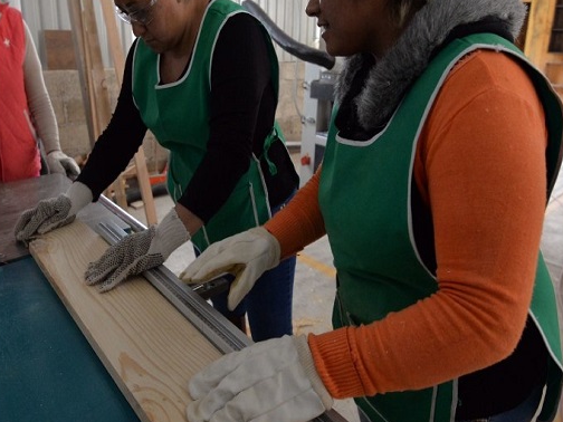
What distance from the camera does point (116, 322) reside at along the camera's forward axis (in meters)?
0.98

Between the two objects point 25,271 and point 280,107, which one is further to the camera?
point 280,107

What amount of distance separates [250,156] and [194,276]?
457 millimetres

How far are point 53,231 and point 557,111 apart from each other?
4.29 feet

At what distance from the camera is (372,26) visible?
85cm

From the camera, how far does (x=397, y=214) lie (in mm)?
776

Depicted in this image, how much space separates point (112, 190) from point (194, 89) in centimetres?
315

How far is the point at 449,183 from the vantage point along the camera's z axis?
657 millimetres

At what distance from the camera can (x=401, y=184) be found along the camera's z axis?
762mm

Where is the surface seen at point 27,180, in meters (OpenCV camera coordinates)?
(-1.10, -0.13, 1.95)

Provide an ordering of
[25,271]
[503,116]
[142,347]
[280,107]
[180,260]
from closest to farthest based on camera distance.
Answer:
1. [503,116]
2. [142,347]
3. [25,271]
4. [180,260]
5. [280,107]

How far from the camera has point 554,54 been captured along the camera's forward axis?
900cm

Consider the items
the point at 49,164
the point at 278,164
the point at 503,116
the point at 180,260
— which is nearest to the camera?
the point at 503,116

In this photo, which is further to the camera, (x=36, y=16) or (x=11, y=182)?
(x=36, y=16)

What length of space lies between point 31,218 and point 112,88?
12.4ft

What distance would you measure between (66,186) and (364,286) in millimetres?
1400

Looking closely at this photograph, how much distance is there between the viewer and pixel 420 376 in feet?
2.27

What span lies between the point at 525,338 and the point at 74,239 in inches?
44.9

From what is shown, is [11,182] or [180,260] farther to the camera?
[180,260]

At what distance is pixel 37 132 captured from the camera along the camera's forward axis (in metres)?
2.26

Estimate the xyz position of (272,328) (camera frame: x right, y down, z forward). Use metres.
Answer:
(-0.04, 0.41, 1.67)

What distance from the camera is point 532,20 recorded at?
9.12 meters

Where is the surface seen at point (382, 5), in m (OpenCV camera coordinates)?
(0.18, -0.36, 0.83)
